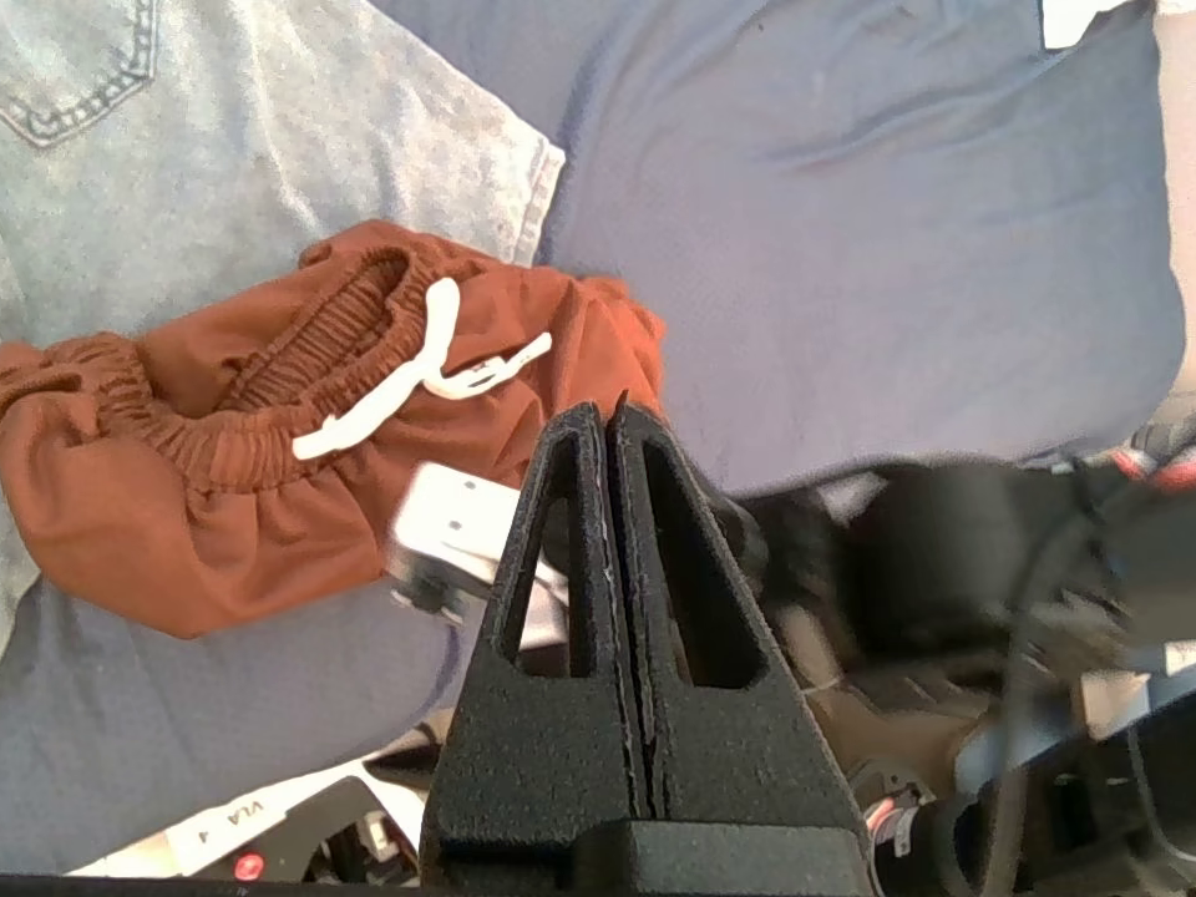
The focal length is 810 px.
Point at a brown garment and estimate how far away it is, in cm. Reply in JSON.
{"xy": [199, 531], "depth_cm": 35.5}
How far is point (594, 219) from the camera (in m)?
0.60
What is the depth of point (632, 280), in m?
0.62
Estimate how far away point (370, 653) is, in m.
0.49
